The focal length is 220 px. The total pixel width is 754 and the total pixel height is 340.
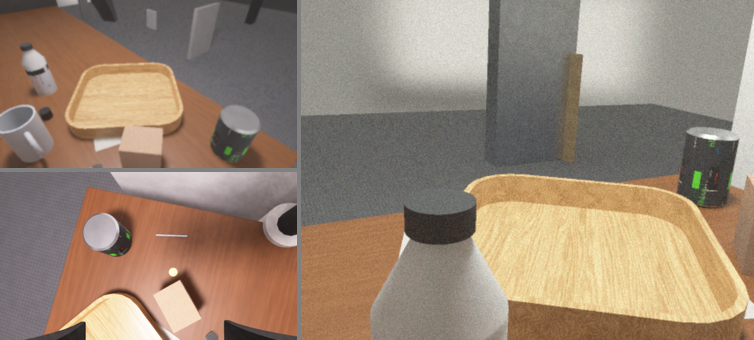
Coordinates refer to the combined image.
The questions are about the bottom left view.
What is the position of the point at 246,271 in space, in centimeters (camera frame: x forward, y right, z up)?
(45.8, 20.9, -3.2)

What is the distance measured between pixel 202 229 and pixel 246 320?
0.212 m

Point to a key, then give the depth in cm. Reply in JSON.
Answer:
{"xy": [212, 336], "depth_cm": 45.2}

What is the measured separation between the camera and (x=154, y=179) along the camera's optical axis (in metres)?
0.633

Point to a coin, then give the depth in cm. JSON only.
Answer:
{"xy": [173, 272], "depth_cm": 48.2}

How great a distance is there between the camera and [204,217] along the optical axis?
486mm

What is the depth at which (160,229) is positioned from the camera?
500mm

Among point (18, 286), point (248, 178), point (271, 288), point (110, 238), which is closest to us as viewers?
point (110, 238)

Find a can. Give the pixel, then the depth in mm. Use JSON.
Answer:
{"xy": [106, 235], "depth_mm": 403}

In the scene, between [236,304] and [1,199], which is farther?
[1,199]

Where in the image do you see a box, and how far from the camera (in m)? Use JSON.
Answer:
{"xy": [177, 306], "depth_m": 0.385}

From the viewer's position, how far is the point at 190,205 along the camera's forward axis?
2.522 feet

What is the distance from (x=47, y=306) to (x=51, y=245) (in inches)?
14.03

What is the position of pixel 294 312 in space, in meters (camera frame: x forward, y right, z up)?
(0.434, 0.294, -0.113)

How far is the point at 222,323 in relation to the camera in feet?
1.492

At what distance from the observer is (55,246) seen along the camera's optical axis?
1280 mm

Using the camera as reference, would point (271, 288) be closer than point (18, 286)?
Yes

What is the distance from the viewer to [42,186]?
1.341m

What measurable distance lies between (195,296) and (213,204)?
364mm

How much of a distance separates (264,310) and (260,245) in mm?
136

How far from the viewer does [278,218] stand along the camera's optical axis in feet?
1.443
